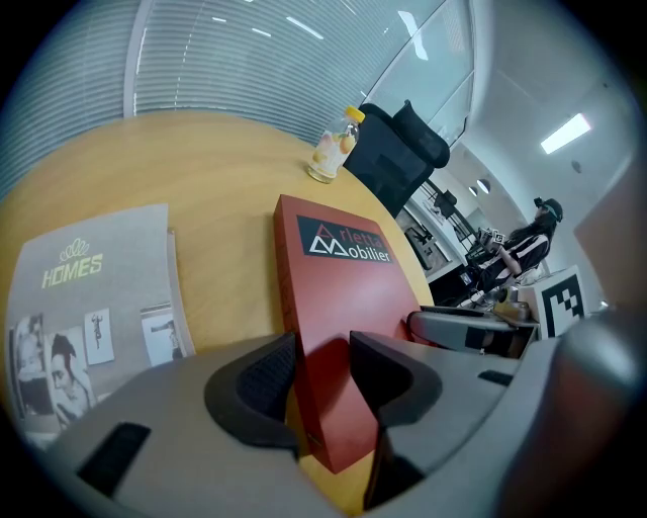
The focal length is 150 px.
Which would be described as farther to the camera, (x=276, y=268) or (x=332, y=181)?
(x=332, y=181)

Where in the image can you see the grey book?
(91, 294)

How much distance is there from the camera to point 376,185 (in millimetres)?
701

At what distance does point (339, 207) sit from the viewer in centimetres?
30.1

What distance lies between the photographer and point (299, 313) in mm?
105

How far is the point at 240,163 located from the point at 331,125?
0.643 ft

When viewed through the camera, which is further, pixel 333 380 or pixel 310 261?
pixel 310 261

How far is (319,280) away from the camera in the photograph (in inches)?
4.78

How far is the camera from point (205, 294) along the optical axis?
0.107m

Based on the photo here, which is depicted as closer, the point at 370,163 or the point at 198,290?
the point at 198,290

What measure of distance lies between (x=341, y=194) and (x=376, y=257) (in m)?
0.240

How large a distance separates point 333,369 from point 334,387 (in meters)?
0.013

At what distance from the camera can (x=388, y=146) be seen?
1.784 ft

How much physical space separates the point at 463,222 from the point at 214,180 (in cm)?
447.5

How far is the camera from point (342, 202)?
32.1cm

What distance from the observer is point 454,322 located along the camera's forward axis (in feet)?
0.346

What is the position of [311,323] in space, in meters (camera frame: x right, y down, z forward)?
(-0.008, 0.046, 0.104)

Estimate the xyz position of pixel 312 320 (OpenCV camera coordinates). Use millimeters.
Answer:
(-7, 44, 105)
